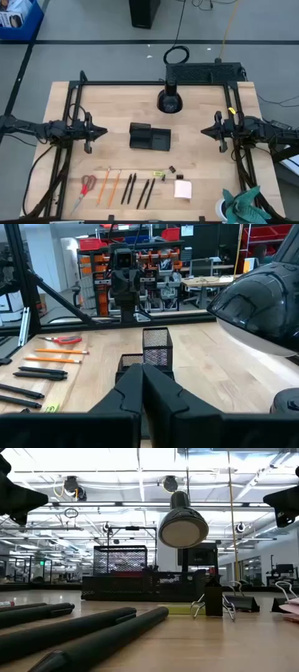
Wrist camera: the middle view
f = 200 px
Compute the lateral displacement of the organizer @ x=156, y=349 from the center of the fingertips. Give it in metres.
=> Right 0.051 m.
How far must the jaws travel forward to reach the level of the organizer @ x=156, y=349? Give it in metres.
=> 0.234 m.
